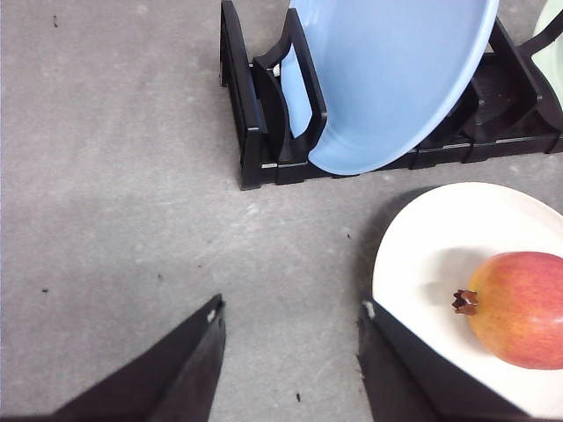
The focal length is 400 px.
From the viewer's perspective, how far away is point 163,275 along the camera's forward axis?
286mm

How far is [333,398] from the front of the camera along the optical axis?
0.885ft

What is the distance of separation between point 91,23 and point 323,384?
373 millimetres

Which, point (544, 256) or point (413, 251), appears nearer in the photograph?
point (544, 256)

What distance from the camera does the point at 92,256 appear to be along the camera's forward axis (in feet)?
0.930

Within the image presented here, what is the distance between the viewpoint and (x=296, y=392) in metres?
0.268

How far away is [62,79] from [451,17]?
1.012 ft

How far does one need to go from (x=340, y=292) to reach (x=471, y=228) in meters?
0.130

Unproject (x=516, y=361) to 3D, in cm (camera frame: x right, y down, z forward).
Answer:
(14.0, 9.5, 25.2)

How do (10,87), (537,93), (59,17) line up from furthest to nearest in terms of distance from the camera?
(59,17) > (10,87) > (537,93)

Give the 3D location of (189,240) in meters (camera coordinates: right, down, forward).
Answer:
(-0.078, 0.023, 0.300)

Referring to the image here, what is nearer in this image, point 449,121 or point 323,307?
point 323,307

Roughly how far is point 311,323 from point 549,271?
157 millimetres

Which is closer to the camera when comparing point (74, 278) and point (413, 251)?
point (74, 278)

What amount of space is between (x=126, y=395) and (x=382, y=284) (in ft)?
0.789

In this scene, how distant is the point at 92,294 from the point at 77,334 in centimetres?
2.6

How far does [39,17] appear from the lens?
36.7 cm

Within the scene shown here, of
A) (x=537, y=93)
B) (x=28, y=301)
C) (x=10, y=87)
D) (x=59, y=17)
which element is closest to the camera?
(x=28, y=301)

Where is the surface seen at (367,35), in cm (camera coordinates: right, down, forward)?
(5.7, -13.3, 30.6)

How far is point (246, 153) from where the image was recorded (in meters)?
0.284

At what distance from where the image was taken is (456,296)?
0.936 feet

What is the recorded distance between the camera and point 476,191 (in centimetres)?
33.6

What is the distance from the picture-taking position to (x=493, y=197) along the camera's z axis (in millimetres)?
340
